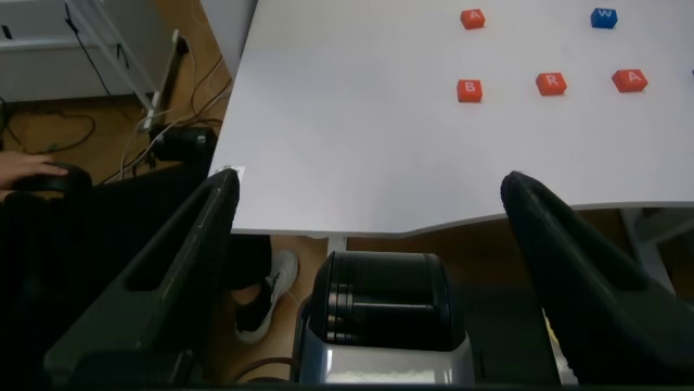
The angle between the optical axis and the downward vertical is 30 degrees.
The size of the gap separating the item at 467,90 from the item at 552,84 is 8.5 cm.
